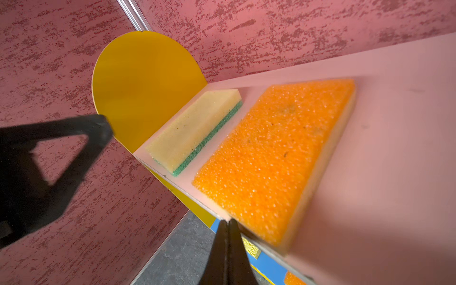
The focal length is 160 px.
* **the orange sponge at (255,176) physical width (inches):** 2.9
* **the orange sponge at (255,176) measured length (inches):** 4.7
